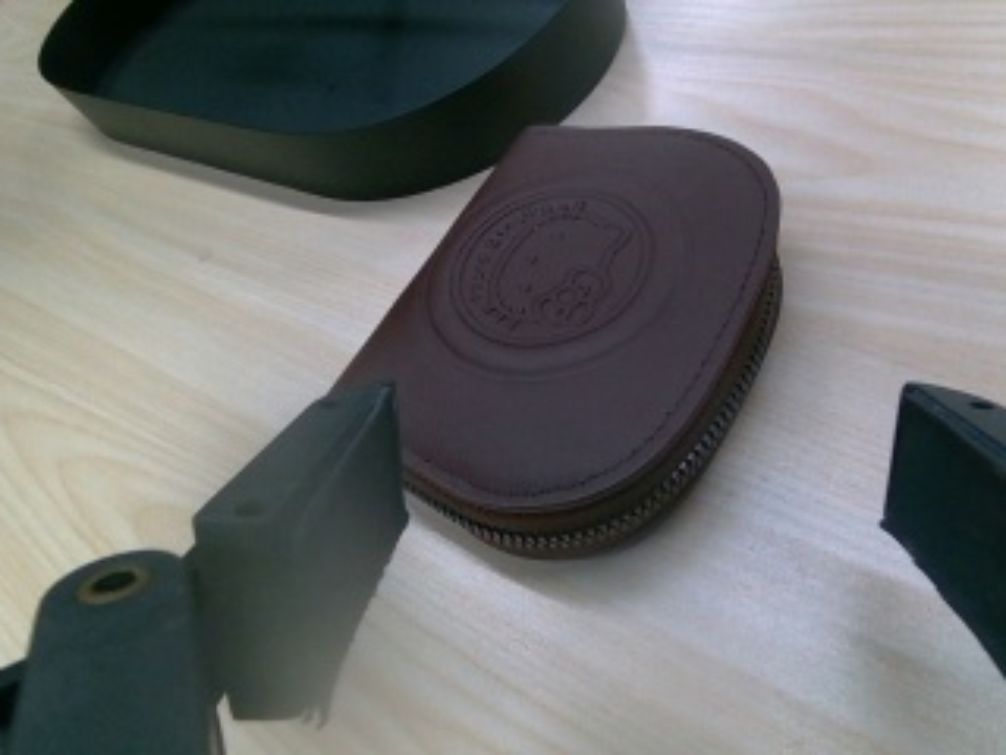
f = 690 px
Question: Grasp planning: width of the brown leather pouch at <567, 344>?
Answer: Looks like 107 millimetres.

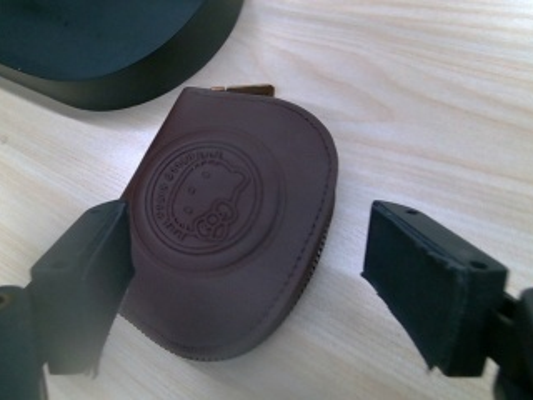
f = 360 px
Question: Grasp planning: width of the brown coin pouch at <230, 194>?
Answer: Looks like 82 millimetres.

